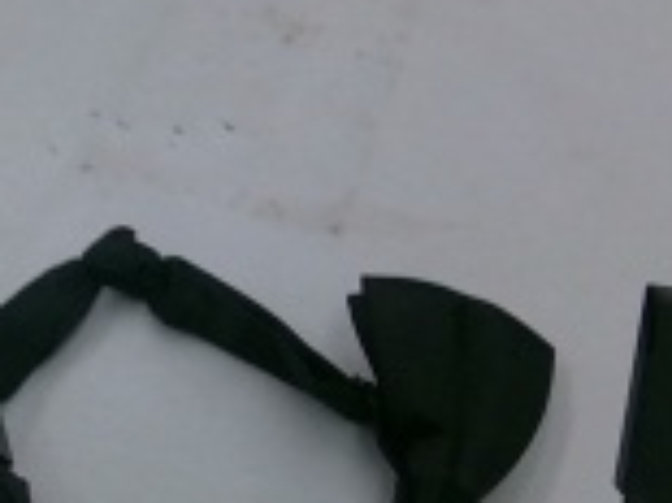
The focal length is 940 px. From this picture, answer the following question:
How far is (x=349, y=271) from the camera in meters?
0.235

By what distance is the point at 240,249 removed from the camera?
0.782ft

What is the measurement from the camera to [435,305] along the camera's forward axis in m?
0.207

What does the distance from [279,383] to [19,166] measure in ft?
0.327

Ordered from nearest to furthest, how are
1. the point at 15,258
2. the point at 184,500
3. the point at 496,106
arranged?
the point at 184,500
the point at 15,258
the point at 496,106

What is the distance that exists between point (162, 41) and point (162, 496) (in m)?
0.145

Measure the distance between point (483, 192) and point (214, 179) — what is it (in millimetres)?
70

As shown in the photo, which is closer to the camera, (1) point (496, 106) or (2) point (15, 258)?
(2) point (15, 258)

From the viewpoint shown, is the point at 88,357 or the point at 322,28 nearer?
the point at 88,357

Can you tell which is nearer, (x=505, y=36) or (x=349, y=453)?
(x=349, y=453)

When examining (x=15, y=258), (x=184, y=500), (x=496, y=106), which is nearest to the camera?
(x=184, y=500)

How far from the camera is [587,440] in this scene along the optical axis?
21.1cm

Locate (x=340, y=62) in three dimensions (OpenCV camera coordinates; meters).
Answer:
(0.000, -0.054, 0.278)

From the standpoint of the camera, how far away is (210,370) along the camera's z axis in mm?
217

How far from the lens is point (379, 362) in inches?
7.84

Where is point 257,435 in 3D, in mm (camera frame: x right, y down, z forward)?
(-18, 41, 208)

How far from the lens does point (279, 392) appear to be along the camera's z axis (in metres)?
0.215

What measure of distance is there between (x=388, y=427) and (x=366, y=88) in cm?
11.2

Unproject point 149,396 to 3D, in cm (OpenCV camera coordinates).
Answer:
(-4.3, 3.3, 21.3)

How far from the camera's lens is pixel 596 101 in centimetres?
27.1

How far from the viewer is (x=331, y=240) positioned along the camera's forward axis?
240mm

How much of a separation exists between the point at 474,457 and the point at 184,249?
0.091 m

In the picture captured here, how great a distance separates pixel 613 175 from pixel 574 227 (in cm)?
2.1
